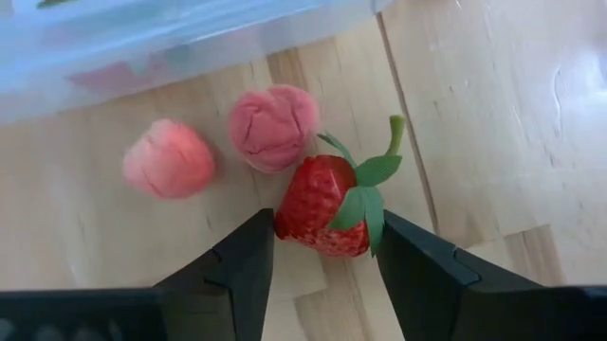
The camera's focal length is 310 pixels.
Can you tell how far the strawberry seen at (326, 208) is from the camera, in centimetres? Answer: 9.2cm from the camera.
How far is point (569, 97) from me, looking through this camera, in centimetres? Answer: Its depth is about 11.8cm.
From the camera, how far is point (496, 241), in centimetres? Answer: 11.6cm from the camera.
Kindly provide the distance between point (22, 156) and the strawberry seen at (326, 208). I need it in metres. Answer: Roughly 0.110m in a straight line.
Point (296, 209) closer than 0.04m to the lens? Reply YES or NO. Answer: NO
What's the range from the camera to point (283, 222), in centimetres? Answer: It's 9.8cm away.
